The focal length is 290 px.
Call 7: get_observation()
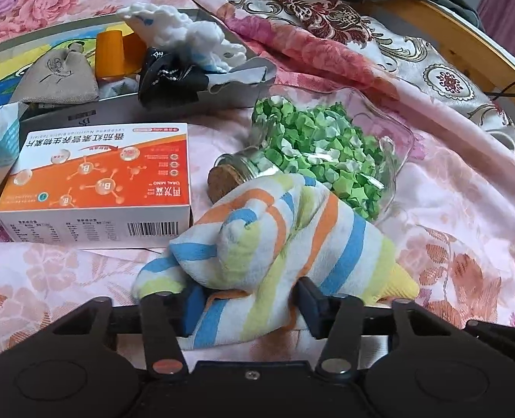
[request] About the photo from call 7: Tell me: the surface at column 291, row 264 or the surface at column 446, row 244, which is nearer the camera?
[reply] the surface at column 291, row 264
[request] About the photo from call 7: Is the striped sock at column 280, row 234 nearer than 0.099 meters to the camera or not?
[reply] no
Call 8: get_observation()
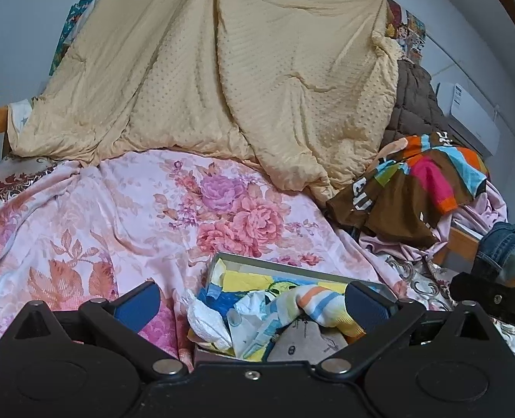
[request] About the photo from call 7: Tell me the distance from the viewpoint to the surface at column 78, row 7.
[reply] 0.366 meters
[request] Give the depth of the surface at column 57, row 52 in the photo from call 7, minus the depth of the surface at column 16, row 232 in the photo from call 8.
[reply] -0.052 meters
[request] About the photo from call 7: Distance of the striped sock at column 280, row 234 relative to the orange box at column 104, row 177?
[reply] 0.107 meters
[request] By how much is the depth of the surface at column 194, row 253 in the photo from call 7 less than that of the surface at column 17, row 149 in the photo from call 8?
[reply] 0.320 meters
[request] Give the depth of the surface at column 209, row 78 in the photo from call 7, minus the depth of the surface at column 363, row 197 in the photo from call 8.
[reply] -0.598 meters
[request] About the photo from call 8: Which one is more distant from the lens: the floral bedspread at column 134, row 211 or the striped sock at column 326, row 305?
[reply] the floral bedspread
